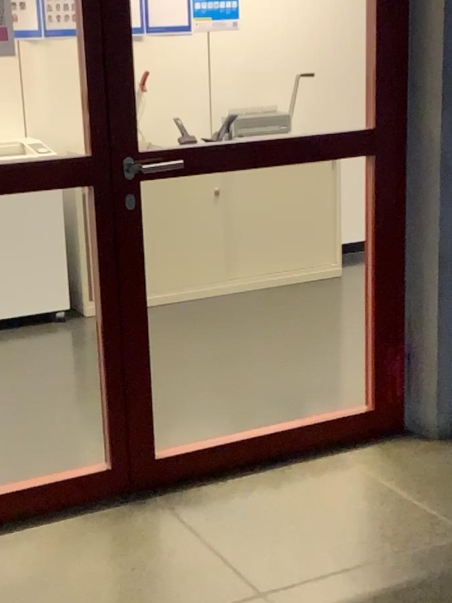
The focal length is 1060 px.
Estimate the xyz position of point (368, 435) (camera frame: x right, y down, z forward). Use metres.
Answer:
(0.50, 0.48, 3.79)

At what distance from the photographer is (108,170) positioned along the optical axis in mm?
3149

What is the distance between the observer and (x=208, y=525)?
10.5 ft

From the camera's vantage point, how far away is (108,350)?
331 centimetres

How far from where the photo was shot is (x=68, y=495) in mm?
3322

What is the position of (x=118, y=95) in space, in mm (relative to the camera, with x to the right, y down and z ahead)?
(-320, -612, 3129)

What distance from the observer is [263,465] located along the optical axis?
3.61 meters

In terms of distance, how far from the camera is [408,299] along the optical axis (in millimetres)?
3715

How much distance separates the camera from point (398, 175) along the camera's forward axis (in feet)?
11.8

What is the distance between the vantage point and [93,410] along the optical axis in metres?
4.20

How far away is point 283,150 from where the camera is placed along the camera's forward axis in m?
3.54
